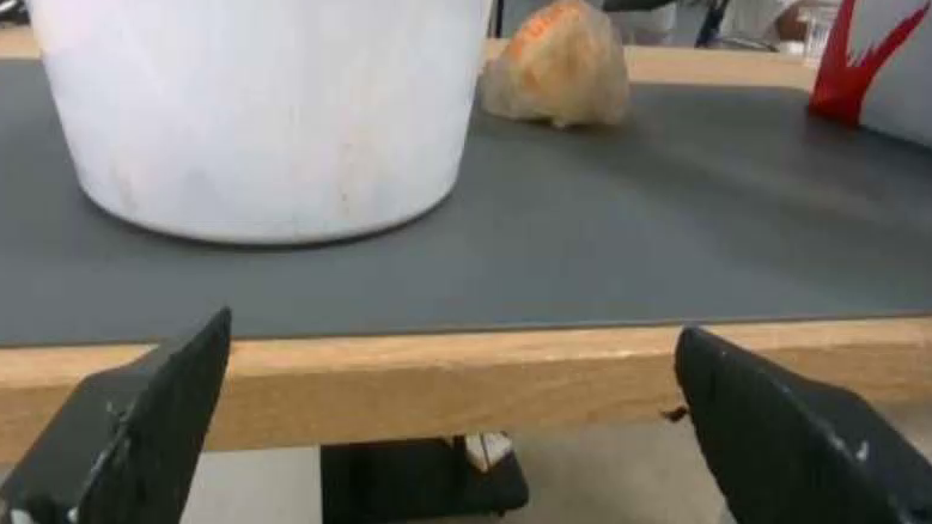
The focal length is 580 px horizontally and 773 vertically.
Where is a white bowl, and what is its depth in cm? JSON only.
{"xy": [265, 68], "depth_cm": 20.9}
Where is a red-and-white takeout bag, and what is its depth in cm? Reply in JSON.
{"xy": [911, 44], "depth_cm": 41.0}
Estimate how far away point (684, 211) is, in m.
0.318
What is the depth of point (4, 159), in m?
0.312
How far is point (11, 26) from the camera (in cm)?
63.6
